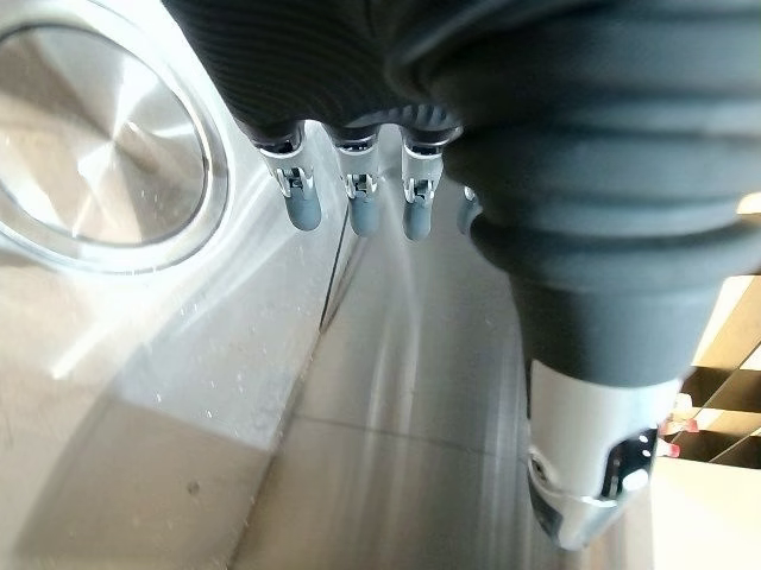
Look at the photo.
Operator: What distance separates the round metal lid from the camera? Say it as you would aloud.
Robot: Twenty centimetres
